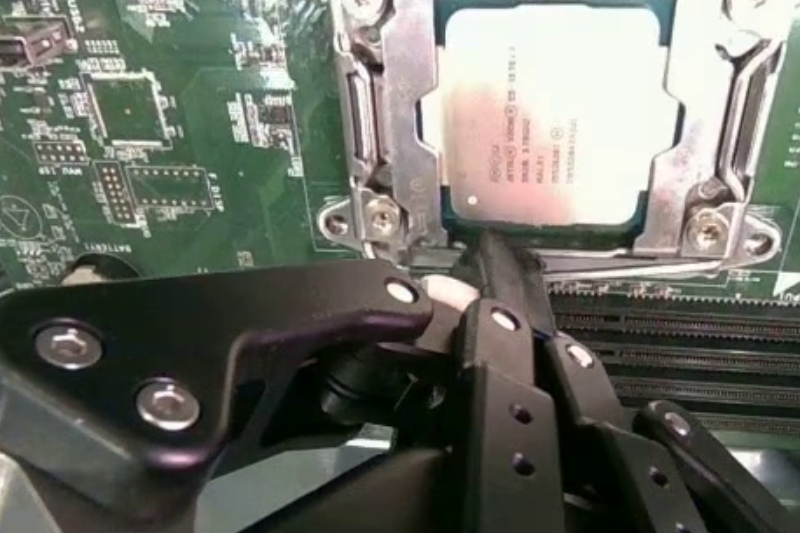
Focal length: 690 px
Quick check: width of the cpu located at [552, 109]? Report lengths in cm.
approx. 4.5 centimeters
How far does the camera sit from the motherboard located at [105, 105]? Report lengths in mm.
approx. 155 millimeters
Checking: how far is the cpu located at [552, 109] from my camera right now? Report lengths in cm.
approx. 13.4 centimeters
